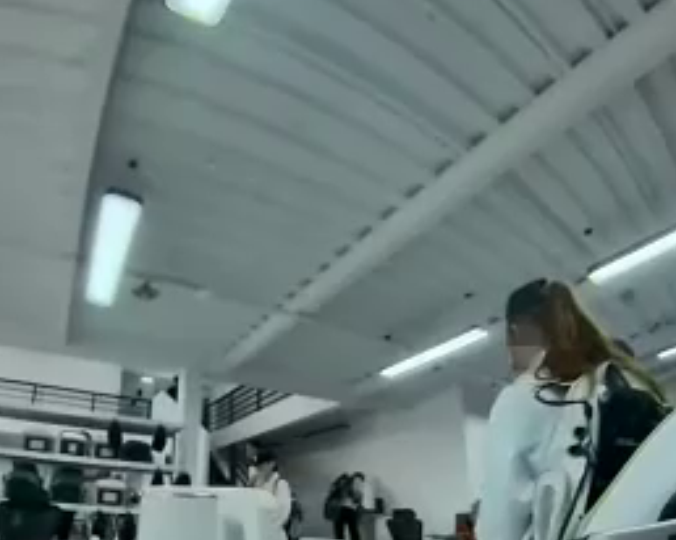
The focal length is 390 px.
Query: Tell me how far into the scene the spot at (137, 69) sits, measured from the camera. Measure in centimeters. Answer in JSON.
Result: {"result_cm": 172.9}
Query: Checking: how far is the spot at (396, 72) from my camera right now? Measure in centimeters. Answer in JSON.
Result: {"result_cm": 199.9}
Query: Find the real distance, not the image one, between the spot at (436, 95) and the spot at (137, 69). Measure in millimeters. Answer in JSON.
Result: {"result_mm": 1434}
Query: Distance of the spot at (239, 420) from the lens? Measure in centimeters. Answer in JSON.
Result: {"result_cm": 499.5}
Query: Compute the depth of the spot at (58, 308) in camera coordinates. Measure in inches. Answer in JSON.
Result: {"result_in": 113.6}
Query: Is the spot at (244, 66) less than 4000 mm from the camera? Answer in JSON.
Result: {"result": true}
